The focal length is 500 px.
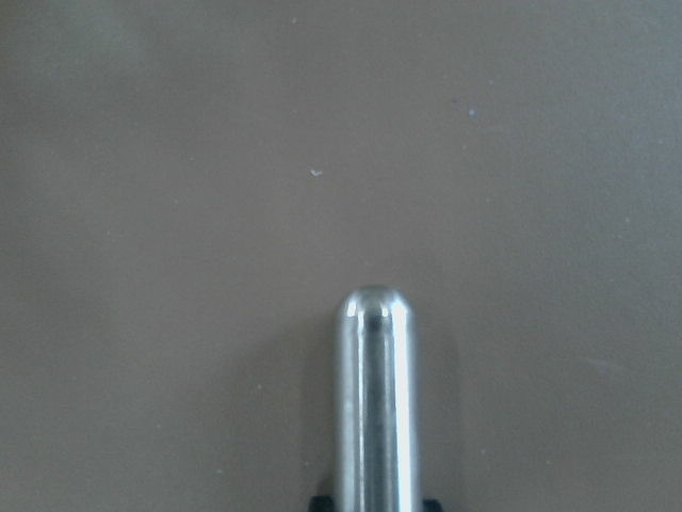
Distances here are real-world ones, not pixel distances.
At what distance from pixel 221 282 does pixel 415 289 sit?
0.059 meters

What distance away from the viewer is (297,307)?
0.149m

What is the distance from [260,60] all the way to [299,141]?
0.094ft

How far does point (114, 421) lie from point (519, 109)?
15.5cm

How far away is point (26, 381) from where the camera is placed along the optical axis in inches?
6.08

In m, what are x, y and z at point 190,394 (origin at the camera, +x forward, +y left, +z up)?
(0.151, 0.046, -0.041)

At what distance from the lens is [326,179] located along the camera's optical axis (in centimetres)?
15.1

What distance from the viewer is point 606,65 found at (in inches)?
5.80

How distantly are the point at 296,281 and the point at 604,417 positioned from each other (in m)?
0.098

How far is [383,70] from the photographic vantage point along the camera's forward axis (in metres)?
0.151

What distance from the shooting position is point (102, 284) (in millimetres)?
154

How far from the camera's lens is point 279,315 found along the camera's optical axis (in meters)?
0.150

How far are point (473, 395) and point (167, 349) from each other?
0.305 ft

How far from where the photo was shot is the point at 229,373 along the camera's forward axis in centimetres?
15.0

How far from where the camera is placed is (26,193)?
15.7 centimetres

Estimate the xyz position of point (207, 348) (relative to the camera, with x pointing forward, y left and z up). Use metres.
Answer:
(0.151, 0.041, -0.027)

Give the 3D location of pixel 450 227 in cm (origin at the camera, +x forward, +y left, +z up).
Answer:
(14.8, -3.3, 0.9)

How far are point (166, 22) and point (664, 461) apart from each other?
200 mm
